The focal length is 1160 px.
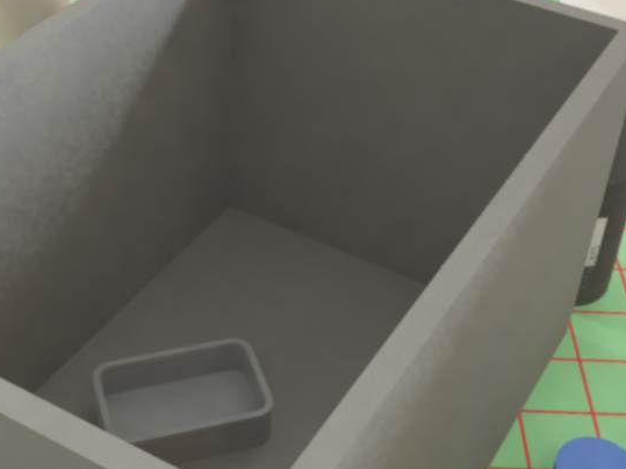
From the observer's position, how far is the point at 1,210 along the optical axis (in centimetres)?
58.4

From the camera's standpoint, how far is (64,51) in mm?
584

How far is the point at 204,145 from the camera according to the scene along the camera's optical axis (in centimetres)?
75.6

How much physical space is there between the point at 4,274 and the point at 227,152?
8.80 inches

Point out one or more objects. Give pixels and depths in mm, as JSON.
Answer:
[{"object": "tray", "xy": [186, 401], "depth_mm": 673}]

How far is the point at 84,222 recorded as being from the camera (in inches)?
25.89

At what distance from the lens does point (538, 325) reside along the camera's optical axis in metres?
0.633

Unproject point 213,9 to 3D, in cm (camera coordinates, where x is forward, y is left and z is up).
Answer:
(70.2, 6.1, 13.6)

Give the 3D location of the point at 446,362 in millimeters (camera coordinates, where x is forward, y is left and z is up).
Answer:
(461, -53, -51)

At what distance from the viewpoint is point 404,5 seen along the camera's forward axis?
25.90 inches

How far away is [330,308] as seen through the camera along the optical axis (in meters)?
0.746

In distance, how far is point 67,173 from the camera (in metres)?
0.625

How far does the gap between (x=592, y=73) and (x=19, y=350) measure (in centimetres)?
34.1
